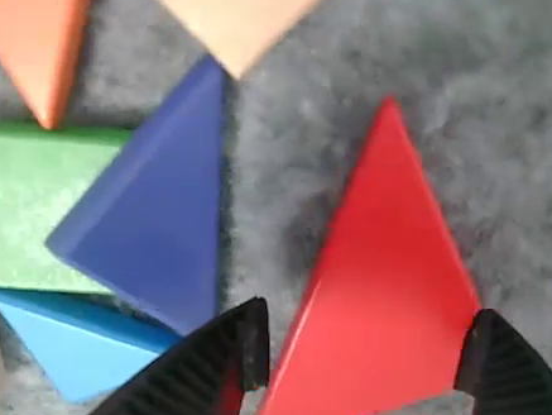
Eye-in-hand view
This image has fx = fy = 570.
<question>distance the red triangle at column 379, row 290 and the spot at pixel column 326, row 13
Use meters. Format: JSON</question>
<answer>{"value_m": 0.061}</answer>
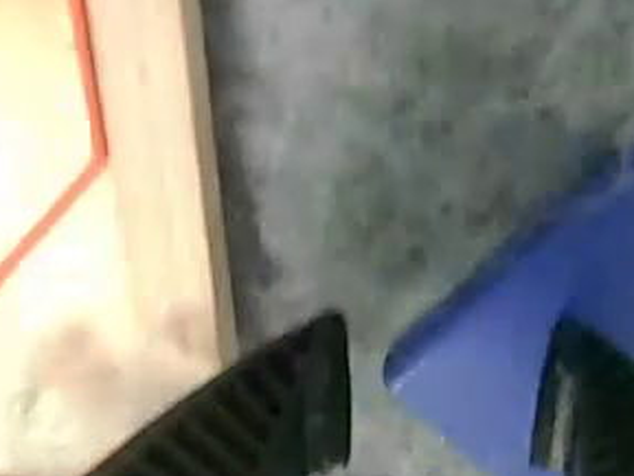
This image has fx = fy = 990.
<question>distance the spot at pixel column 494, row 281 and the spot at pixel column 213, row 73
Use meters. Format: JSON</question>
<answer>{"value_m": 0.042}</answer>
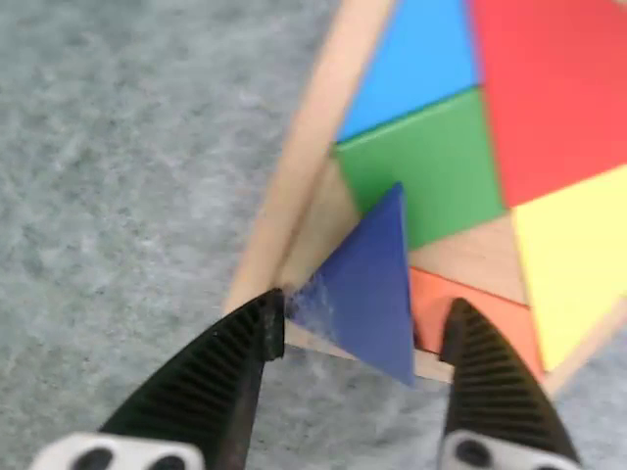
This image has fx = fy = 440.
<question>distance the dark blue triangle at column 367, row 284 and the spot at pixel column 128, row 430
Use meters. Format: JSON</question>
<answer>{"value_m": 0.063}</answer>
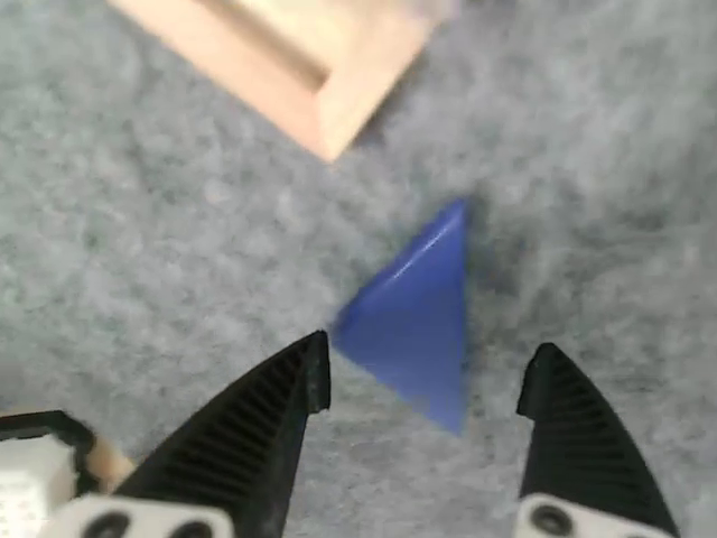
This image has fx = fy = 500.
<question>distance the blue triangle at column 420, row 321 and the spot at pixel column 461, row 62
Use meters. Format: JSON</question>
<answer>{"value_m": 0.059}</answer>
